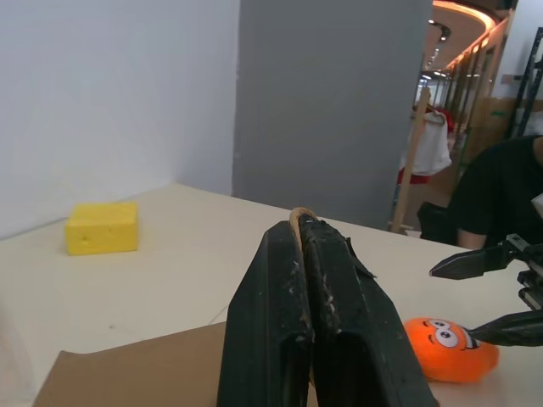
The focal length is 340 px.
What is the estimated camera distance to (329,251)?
73 mm

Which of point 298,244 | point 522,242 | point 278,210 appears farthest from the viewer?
point 278,210

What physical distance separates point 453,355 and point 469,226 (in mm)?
674

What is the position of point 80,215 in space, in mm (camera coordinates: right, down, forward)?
(-312, 20, 546)

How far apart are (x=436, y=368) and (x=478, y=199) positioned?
2.299 ft

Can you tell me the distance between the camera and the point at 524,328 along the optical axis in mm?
243

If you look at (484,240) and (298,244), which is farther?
(484,240)

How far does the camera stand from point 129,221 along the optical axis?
1.762 ft

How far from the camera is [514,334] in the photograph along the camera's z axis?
247mm

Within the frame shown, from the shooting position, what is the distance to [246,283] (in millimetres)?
69

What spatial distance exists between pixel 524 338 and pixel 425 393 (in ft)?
0.87

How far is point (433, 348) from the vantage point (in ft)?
1.04

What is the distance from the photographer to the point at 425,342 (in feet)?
1.05

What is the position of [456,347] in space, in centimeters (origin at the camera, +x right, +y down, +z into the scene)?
(17.7, 13.7, 31.5)

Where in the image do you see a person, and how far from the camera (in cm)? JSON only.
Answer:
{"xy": [501, 195], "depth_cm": 85.6}

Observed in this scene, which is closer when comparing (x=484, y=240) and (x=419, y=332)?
(x=419, y=332)

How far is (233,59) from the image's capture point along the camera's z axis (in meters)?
1.05

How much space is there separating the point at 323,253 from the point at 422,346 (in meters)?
0.31
